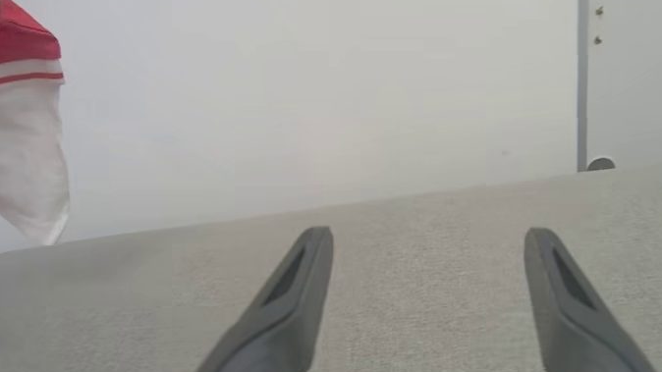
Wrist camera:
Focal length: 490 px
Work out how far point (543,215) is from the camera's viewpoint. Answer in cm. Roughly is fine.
about 39cm

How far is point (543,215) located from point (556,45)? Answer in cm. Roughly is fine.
about 30cm

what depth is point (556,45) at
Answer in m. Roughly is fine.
about 0.58m

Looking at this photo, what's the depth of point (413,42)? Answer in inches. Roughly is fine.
about 24in

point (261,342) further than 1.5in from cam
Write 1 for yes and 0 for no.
1

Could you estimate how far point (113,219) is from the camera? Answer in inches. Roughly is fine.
about 30in

